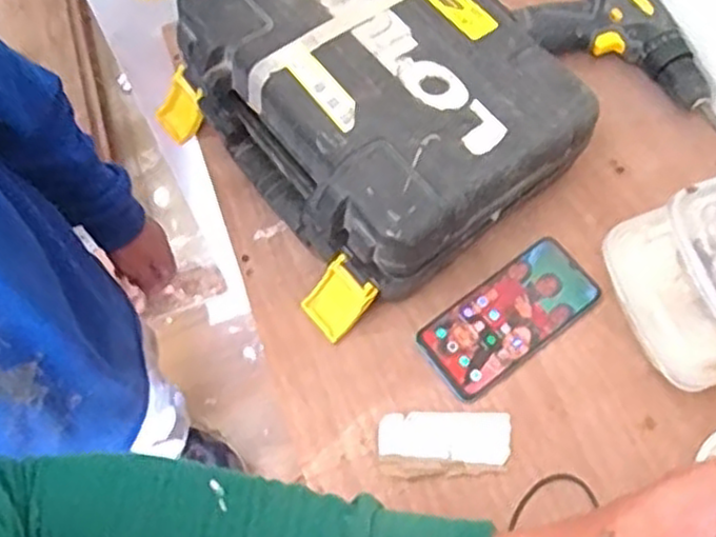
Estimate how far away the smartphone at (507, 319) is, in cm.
68.2
